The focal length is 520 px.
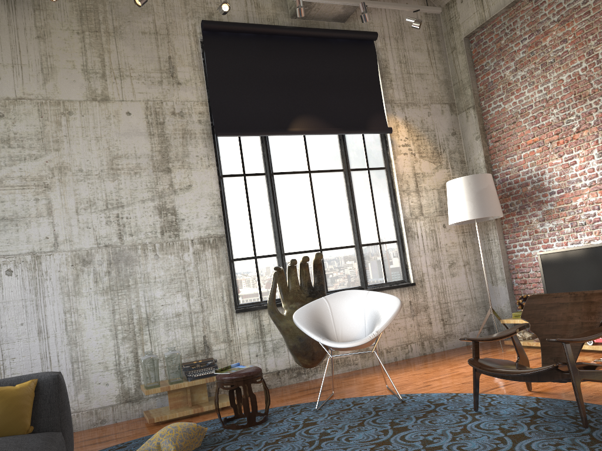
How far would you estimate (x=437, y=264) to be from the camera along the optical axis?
7262 millimetres

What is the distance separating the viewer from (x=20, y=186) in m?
5.41

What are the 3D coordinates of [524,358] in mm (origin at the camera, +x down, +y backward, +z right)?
(963, -4313, 1846)

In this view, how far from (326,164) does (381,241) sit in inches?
50.4

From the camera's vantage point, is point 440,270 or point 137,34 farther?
point 440,270

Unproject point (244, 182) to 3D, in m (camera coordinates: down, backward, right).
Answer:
(-0.74, -6.45, -0.70)

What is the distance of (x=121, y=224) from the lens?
18.8ft

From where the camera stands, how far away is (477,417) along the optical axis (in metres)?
3.82

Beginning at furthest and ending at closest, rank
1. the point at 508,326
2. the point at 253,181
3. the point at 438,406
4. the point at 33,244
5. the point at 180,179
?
the point at 508,326, the point at 253,181, the point at 180,179, the point at 33,244, the point at 438,406

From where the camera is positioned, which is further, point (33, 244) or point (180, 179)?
point (180, 179)

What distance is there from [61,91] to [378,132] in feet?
12.8

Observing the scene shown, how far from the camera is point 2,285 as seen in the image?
17.2 feet

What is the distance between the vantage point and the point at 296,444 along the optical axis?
381 centimetres

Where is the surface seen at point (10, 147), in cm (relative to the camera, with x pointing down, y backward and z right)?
(-99, -543, -302)

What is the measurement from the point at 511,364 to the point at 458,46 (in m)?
5.26

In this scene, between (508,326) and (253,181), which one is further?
(508,326)

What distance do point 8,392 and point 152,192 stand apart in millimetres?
3331

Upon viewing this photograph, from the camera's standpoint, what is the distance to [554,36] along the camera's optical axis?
20.5ft

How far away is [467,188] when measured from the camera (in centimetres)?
664

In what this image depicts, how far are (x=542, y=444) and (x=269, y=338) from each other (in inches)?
141

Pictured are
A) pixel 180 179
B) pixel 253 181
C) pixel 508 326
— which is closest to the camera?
pixel 180 179

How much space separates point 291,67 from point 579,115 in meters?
3.52

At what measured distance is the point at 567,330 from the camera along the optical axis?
4.01 m
